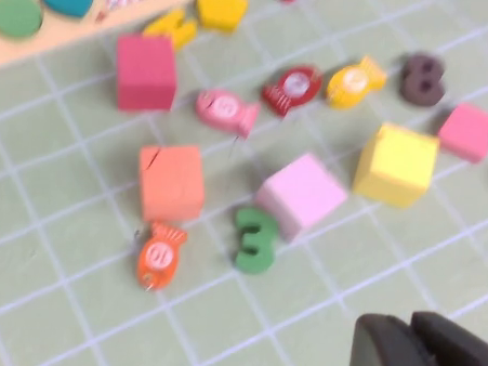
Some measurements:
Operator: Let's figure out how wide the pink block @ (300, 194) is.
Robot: roughly 4.0 centimetres
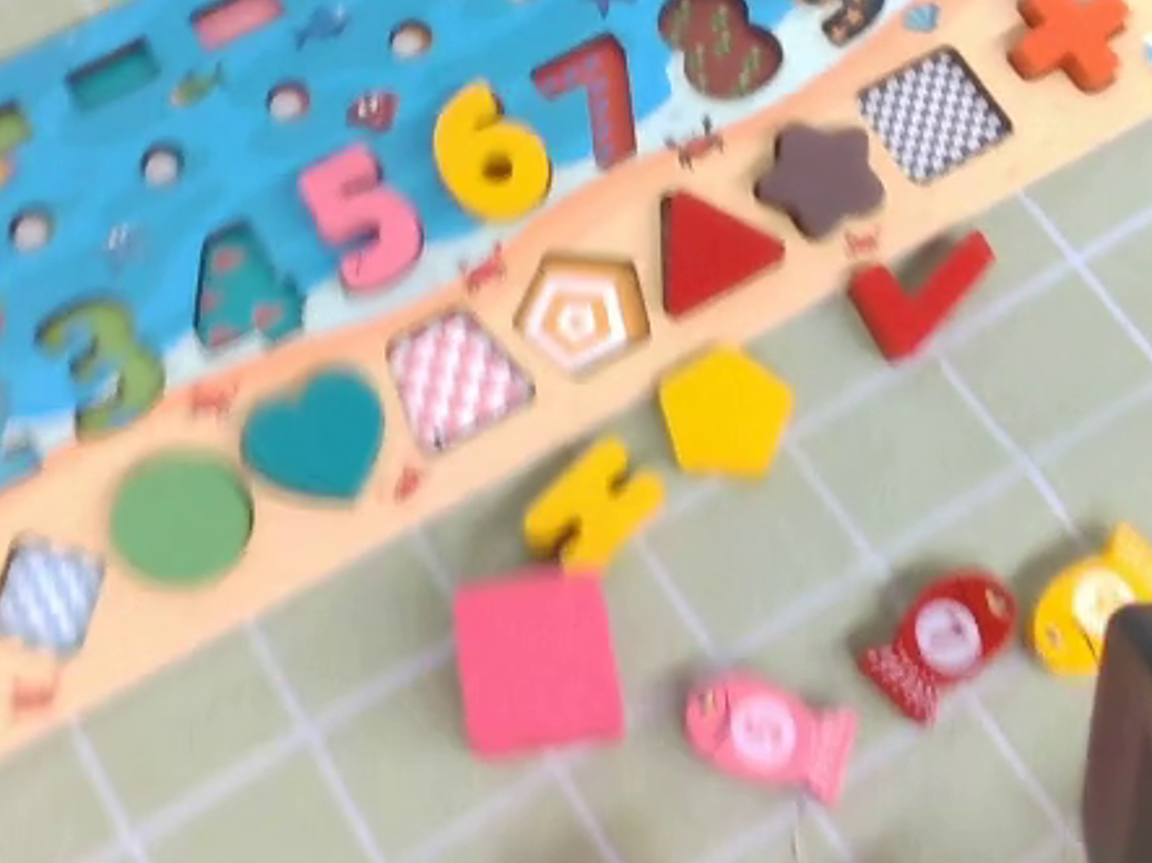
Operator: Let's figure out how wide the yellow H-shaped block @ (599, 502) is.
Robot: roughly 3.0 centimetres
